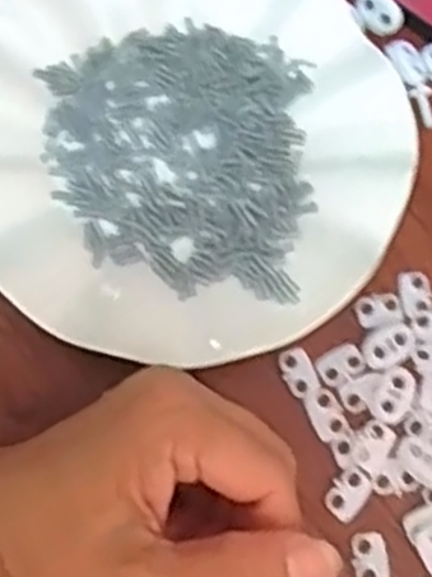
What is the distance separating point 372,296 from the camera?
1.199ft

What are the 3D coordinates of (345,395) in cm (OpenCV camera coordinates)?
(5.1, 4.1, 35.5)

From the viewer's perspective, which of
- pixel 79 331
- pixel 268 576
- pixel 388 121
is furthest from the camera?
pixel 388 121

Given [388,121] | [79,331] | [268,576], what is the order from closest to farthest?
[268,576] → [79,331] → [388,121]

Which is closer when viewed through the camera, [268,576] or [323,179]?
[268,576]

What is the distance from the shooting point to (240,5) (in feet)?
1.254

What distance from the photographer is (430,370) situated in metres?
0.354

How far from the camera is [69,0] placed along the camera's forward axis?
368 mm

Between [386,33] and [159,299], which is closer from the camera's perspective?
[159,299]

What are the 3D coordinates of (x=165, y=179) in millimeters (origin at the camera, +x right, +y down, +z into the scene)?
(-21, -45, 366)

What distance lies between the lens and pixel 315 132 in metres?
0.375

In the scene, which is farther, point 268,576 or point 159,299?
point 159,299

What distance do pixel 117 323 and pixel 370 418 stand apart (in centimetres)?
10.5

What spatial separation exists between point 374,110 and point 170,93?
8.7 cm

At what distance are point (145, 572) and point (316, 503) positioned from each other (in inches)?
3.52

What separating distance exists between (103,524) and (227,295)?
10.4cm

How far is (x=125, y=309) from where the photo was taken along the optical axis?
1.106 feet

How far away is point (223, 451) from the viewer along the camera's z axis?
0.278 metres

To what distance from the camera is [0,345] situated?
0.348m

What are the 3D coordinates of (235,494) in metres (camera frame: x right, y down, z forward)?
(0.006, 0.062, 0.283)

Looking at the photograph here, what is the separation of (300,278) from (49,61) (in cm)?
14.0

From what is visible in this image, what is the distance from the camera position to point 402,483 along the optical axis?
13.76 inches
